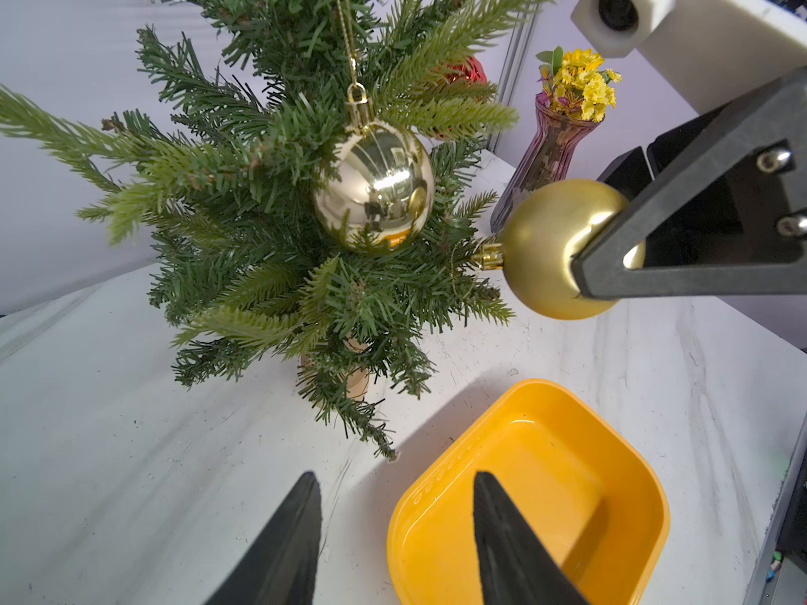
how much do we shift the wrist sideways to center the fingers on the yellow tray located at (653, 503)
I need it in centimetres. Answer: Right by 22.4 centimetres
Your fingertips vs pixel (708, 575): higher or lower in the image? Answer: Higher
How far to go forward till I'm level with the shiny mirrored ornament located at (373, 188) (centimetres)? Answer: 8.6 centimetres
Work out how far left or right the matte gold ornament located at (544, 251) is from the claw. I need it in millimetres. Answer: Right by 57 millimetres
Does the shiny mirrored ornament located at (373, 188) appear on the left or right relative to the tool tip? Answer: Left
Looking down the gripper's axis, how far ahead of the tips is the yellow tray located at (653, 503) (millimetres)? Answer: 130 millimetres
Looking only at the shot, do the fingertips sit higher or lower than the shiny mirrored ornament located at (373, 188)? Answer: Lower
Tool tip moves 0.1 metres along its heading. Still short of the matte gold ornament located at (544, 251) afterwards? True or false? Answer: False
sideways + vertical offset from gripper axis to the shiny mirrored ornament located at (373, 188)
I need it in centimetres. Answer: Left by 1.3 centimetres; up by 6.2 centimetres
